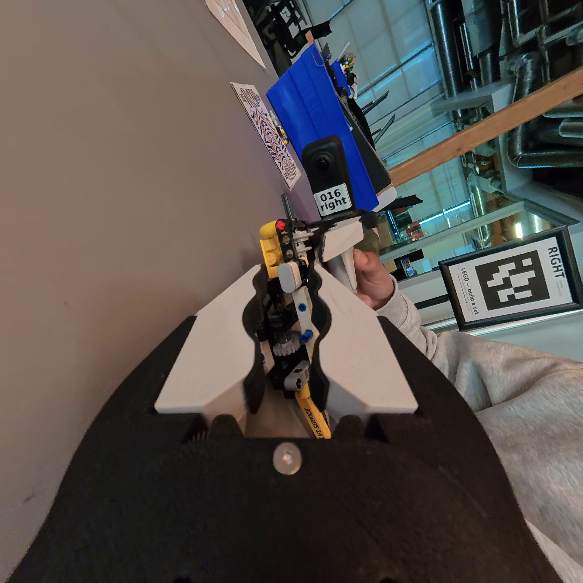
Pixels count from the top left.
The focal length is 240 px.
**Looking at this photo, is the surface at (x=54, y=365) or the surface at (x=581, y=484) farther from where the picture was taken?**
the surface at (x=581, y=484)

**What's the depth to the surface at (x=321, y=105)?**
416 mm

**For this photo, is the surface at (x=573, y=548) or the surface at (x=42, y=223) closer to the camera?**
the surface at (x=42, y=223)

